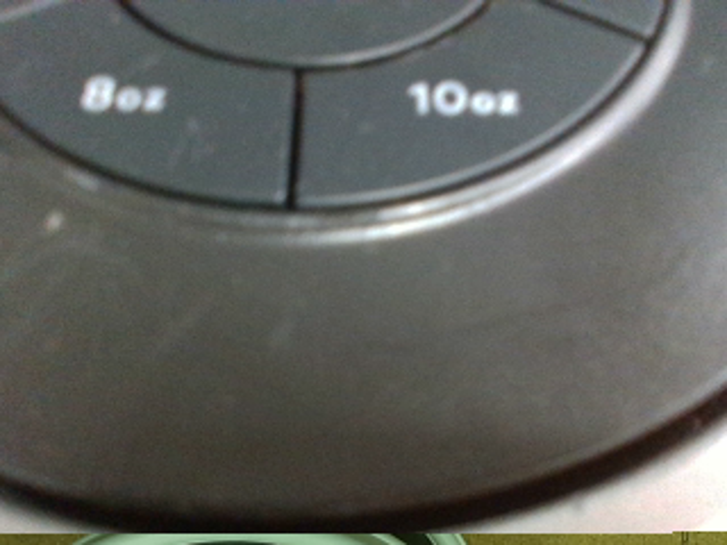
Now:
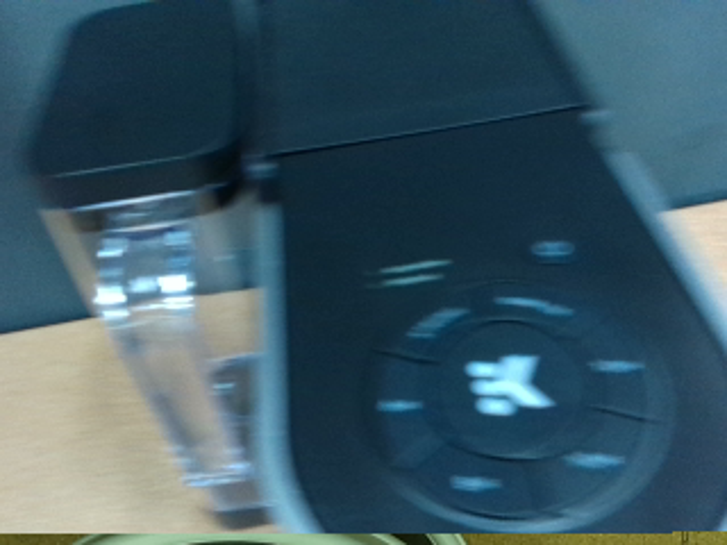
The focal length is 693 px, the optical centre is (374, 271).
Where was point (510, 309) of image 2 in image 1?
out of view
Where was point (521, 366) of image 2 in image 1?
out of view
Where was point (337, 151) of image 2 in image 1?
out of view
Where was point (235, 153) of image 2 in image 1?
out of view
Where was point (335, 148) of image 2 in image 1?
out of view
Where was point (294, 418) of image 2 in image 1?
out of view
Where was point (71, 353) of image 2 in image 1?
out of view
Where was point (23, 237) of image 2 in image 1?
out of view
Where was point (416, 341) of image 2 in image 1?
out of view
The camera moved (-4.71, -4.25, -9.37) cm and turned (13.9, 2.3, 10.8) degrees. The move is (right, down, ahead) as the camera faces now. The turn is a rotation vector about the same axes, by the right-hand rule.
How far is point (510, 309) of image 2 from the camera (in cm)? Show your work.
Match in image 1: out of view, so can't triangulate
Estimated depth ≈ 18.2 cm
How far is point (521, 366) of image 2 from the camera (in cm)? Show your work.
Match in image 1: out of view, so can't triangulate
Estimated depth ≈ 17.0 cm
